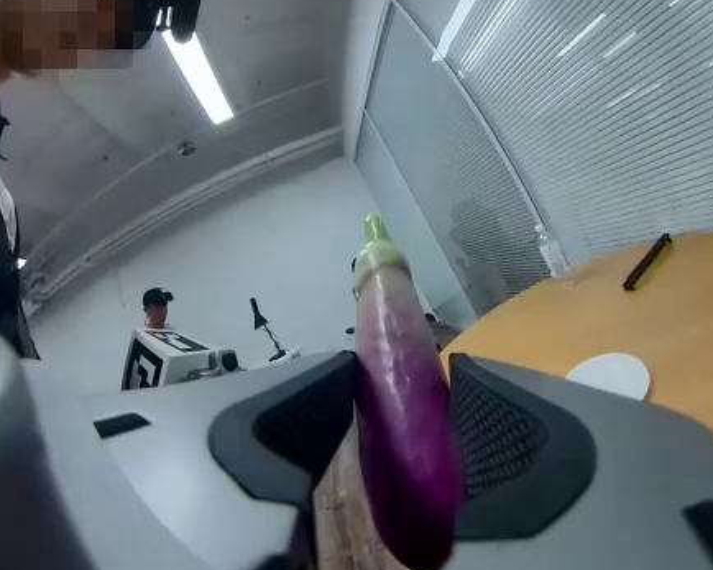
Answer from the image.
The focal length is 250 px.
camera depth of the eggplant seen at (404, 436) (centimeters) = 9.1
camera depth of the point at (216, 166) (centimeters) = 293.0
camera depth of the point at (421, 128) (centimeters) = 137.3
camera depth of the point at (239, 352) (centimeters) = 332.5
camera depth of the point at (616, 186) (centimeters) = 49.0
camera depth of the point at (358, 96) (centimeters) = 190.5
